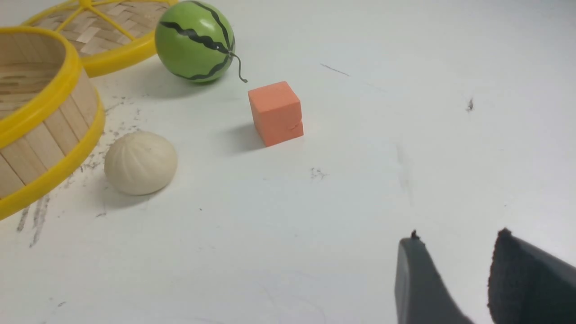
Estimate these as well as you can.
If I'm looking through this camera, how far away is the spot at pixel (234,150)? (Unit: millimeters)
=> 346 mm.
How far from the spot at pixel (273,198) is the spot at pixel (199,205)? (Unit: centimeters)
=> 5.5 cm.
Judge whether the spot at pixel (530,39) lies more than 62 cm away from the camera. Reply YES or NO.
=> NO.
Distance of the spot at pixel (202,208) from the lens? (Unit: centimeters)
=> 29.9 cm.
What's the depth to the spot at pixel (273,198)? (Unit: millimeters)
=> 301 mm.
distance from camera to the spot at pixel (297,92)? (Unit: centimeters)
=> 40.2 cm.
